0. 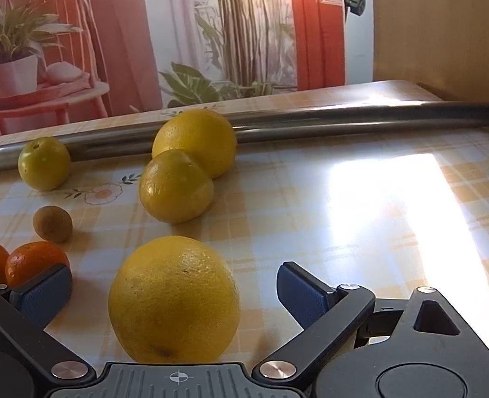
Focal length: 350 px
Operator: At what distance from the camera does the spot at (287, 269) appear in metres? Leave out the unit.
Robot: 0.130
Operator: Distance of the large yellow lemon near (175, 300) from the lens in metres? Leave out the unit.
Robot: 0.107
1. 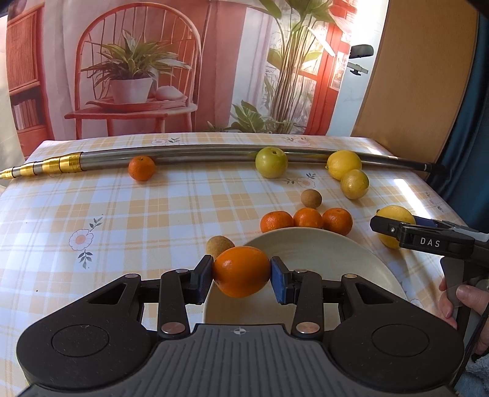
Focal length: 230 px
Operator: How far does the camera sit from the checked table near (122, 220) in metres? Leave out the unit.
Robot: 0.239
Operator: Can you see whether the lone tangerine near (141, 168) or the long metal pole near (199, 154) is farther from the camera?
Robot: long metal pole
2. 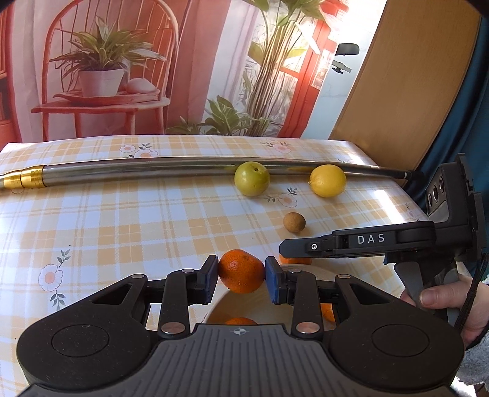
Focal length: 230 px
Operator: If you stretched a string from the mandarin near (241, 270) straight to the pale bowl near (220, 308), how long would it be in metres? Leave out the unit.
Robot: 0.058
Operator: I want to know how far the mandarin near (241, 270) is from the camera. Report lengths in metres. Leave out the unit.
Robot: 0.134
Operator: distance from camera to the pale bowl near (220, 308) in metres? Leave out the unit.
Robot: 0.170
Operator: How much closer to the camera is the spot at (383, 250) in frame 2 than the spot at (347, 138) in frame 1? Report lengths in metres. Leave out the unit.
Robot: 0.428
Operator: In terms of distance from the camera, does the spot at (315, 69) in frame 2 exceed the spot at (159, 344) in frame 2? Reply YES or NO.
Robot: YES.
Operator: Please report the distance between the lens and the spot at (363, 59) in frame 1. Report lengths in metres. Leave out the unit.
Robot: 0.754
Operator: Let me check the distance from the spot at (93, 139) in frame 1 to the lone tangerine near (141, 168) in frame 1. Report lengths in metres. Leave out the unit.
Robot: 0.216
